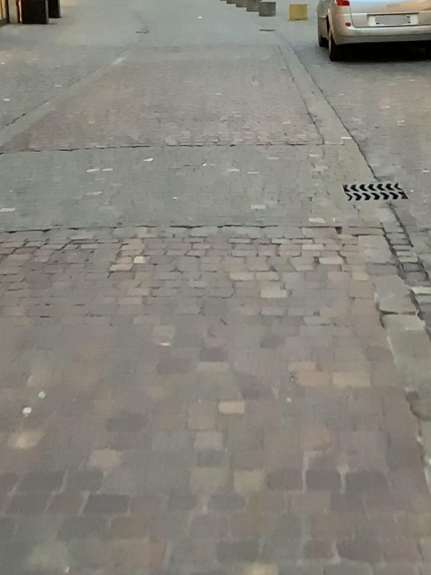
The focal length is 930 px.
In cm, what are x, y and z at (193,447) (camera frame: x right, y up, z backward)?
(-6, -43, -263)

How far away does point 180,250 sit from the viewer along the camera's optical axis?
4.23 metres

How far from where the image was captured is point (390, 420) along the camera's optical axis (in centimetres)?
275

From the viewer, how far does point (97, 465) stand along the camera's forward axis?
2.56m

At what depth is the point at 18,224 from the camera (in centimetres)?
468

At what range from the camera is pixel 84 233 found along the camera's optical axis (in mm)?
4517

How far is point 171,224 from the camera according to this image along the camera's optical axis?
457cm

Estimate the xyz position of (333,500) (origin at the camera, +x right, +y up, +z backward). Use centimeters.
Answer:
(29, -52, -238)

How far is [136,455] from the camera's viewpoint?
260cm

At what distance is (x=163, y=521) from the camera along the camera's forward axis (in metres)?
2.31

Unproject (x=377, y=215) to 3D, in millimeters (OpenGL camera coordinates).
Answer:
(799, 351, -4582)

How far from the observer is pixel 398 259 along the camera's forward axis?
403 centimetres
